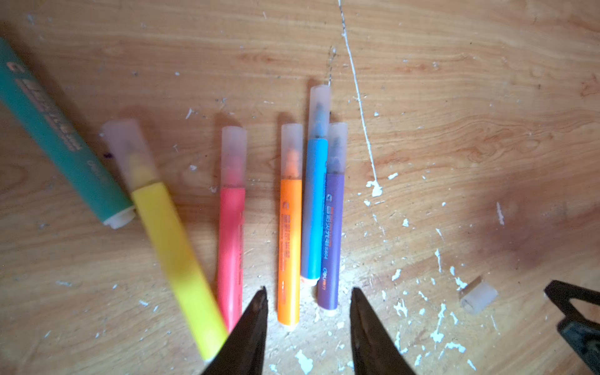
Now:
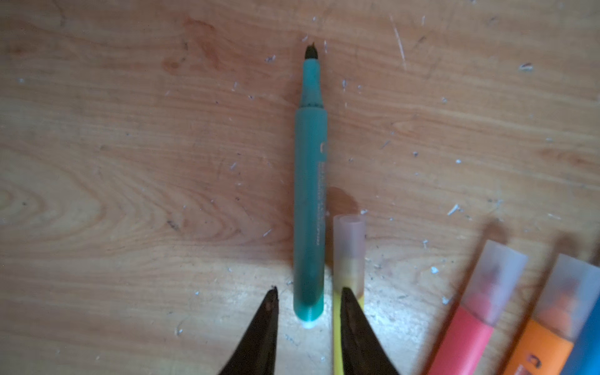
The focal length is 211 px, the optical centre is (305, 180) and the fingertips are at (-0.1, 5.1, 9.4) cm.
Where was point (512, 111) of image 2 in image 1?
[205, 29]
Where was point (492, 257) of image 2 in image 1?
[227, 138]
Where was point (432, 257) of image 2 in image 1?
[187, 157]
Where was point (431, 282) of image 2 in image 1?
[195, 178]
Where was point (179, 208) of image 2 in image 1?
out of view
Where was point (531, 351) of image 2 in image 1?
[282, 200]
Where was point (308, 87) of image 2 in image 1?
out of view
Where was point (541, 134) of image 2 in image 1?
[235, 44]
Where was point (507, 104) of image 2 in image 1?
[200, 24]
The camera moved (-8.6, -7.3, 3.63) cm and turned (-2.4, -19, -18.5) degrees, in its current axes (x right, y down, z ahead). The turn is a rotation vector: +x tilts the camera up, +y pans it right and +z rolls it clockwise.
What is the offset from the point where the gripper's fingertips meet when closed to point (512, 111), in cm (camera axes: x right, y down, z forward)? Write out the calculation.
Same point in image 1: (205, 29)
Lens distortion: small
With the camera's turn undone = (205, 29) rotated by (2.4, 19, 18.5) degrees = (330, 12)
Parallax in x = 330 - 512 = -182 px
Pixels from centre = 330 - 305 = 25 px
Depth = (focal length * move right - pixels from centre * move ahead) / parallax = (211 * (-8.6) - 25 * 3.63) / (-182) = (-1814.6 - 90.75) / (-182) = -1905.35 / (-182) = 10.5 cm
Right of the camera: about 10.3 cm
Down from the camera: about -3.2 cm
Offset = (right, down, depth) - fingertips = (10.3, -3.2, 10.5) - (-0.1, 5.1, 9.4) = (10.4, -8.3, 1.1) cm
Between the fingers? no
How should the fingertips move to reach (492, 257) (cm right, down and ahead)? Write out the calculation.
Same point in image 1: (227, 138)
Lens distortion: small
With the camera's turn undone = (227, 138) rotated by (2.4, 19, 18.5) degrees = (316, 120)
Parallax in x = 316 - 492 = -176 px
Pixels from centre = 316 - 305 = 11 px
Depth = (focal length * move right - pixels from centre * move ahead) / parallax = (211 * (-8.6) - 11 * 3.63) / (-176) = (-1814.6 - 39.93) / (-176) = -1854.53 / (-176) = 10.5 cm
Right of the camera: about 9.4 cm
Down from the camera: about 3.6 cm
Offset = (right, down, depth) - fingertips = (9.4, 3.6, 10.5) - (-0.1, 5.1, 9.4) = (9.5, -1.5, 1.1) cm
Between the fingers? no
